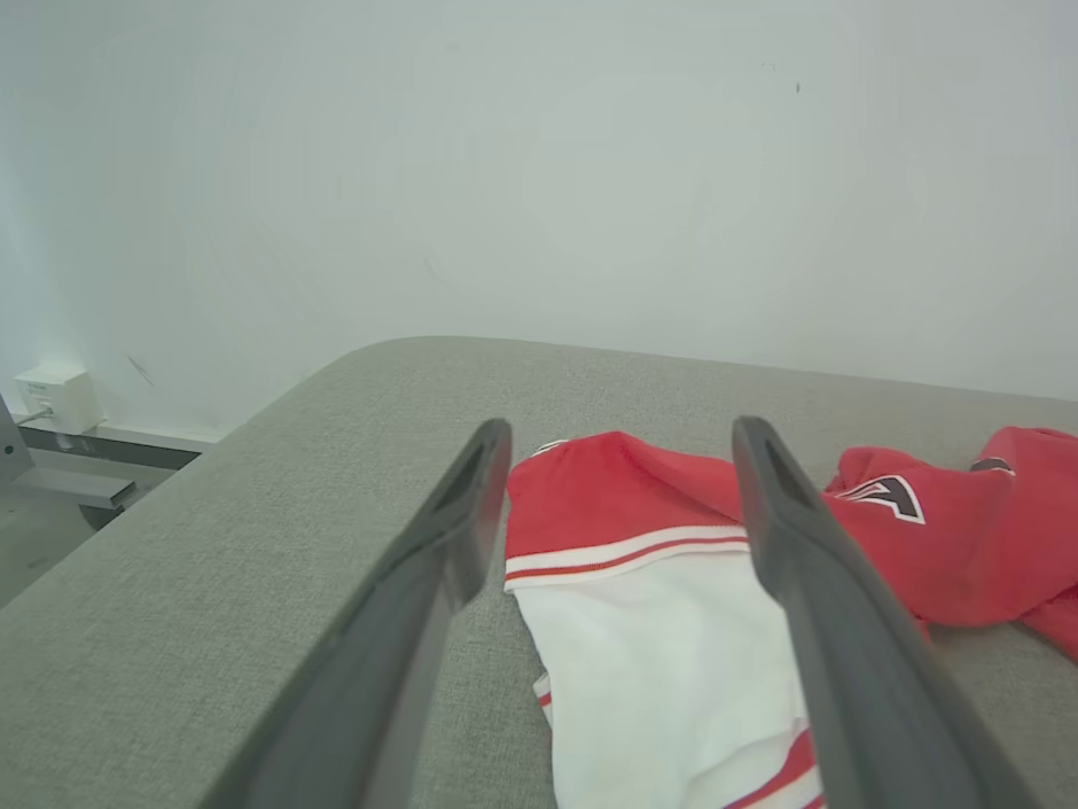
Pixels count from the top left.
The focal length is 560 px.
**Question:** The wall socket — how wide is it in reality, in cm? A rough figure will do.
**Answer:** Maybe 11 centimetres.

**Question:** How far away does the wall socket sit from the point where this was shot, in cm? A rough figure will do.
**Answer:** The depth is 80 centimetres.

